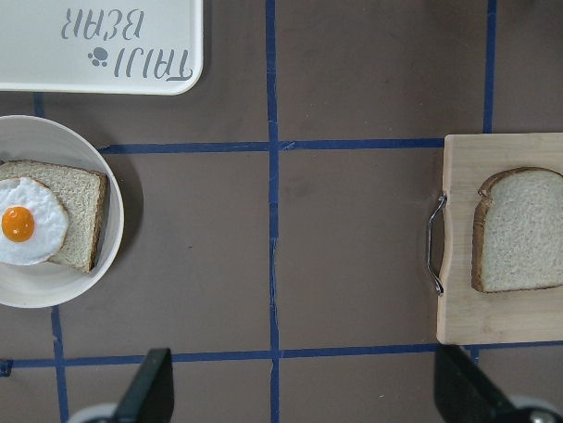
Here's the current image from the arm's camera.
**Question:** I need the approach-axis distance from the fingertips to the bread at 519,213.
**Answer:** 30 centimeters.

**Question:** Estimate the sideways and vertical offset of the bread at 519,213 from the gripper's line of sight.
**Answer:** Right 26 centimeters, then up 2 centimeters.

